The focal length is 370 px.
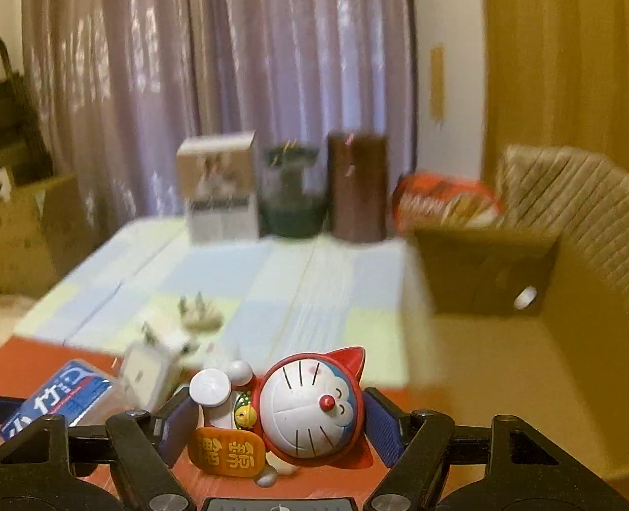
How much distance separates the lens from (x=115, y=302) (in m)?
0.533

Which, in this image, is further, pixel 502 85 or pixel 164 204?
pixel 164 204

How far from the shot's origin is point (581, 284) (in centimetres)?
36.4

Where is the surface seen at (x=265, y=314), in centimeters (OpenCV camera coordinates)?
(-6.5, 7.8, 50.1)

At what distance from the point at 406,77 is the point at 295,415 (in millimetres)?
1513

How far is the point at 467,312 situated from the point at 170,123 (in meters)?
1.530

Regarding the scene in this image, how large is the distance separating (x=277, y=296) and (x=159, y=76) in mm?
1415

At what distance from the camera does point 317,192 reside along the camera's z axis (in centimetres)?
69.4

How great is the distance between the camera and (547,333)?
43.9 centimetres

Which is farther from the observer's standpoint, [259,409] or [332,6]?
[332,6]

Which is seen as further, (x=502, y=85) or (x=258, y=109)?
(x=258, y=109)

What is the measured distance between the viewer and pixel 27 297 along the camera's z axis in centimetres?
107.0

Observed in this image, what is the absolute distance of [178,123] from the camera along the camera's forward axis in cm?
156.3

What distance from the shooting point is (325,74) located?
55.35 inches

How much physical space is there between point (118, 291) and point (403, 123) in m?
1.279

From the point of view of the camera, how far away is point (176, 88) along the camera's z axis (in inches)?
58.71

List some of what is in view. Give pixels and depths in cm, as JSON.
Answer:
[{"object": "open cardboard box", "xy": [558, 358], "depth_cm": 39.5}, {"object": "white carton", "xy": [222, 186], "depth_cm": 66.0}, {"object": "dark jar", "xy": [293, 190], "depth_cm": 67.6}, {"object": "brown canister", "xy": [357, 188], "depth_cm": 65.2}, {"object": "red food pack", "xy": [448, 203], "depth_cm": 63.6}]

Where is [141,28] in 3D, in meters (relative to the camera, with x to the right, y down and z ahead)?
(-0.731, -1.053, 1.362)
